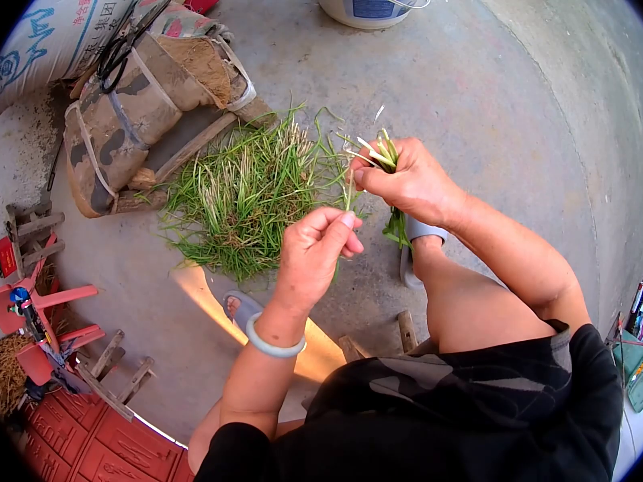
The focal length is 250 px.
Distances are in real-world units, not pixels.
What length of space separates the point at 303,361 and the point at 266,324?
0.541 m

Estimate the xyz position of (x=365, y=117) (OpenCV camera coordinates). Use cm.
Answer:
(9.0, -26.0, 46.7)

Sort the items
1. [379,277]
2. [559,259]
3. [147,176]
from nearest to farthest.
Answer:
[559,259] → [147,176] → [379,277]

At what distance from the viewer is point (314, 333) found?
0.680 meters

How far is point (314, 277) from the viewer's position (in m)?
0.243

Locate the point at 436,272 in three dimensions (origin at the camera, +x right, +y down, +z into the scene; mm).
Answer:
(189, 52, 372)

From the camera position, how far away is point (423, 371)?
197 mm

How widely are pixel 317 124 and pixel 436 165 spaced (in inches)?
13.62

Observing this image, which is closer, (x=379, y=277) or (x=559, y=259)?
(x=559, y=259)

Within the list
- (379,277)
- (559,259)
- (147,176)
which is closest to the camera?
(559,259)

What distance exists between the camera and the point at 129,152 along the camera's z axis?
0.300 m

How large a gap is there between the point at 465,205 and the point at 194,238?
24.23 inches

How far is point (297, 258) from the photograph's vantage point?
0.802ft

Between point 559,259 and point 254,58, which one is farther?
point 254,58

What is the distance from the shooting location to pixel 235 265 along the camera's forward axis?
1.889 feet

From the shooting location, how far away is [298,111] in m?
0.472

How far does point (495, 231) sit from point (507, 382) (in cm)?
14.8

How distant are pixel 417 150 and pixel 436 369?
20.3 cm

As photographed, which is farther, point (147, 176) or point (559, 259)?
point (147, 176)

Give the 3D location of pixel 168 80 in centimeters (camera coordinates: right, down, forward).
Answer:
(-22.2, -22.8, 24.7)

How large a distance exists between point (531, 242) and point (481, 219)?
0.076 metres

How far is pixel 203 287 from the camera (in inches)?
25.68

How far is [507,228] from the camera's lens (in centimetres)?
20.4
